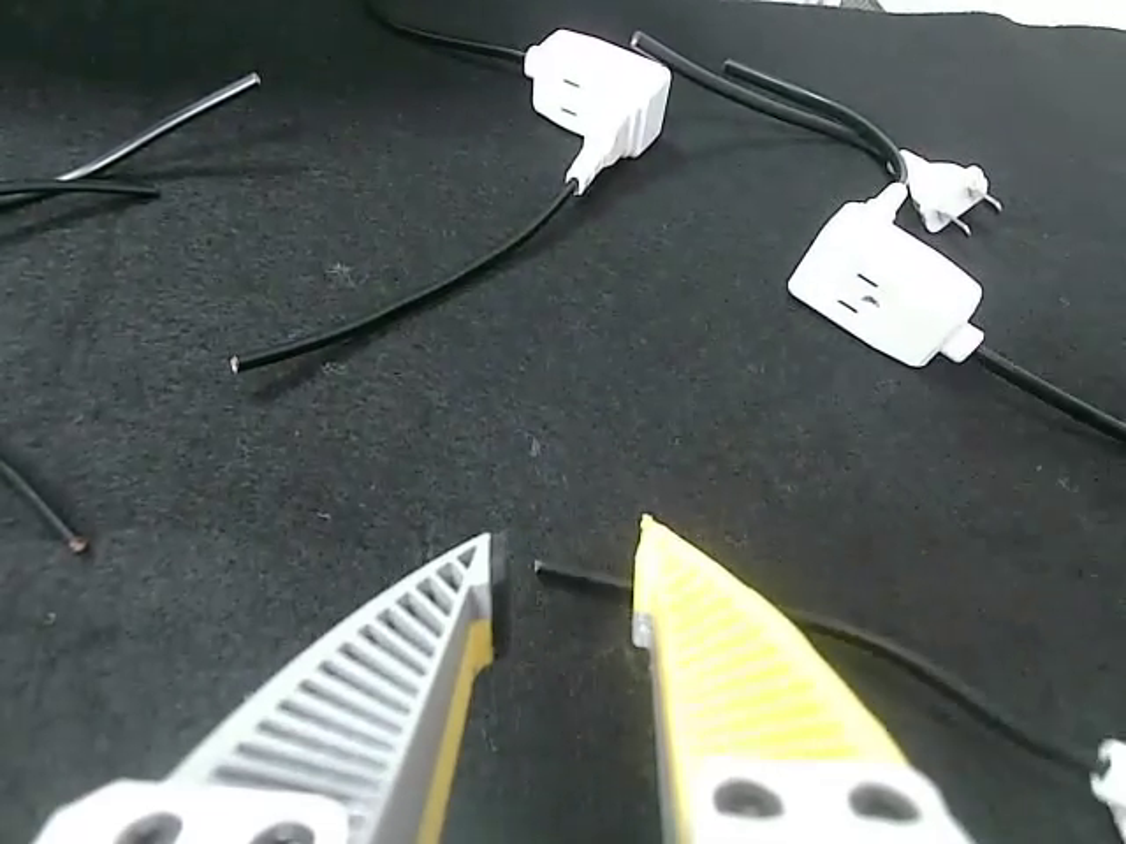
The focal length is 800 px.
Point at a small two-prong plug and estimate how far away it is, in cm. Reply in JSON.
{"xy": [945, 181], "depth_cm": 28.5}
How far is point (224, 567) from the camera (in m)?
0.18
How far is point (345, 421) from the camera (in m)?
0.21
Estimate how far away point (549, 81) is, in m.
0.29
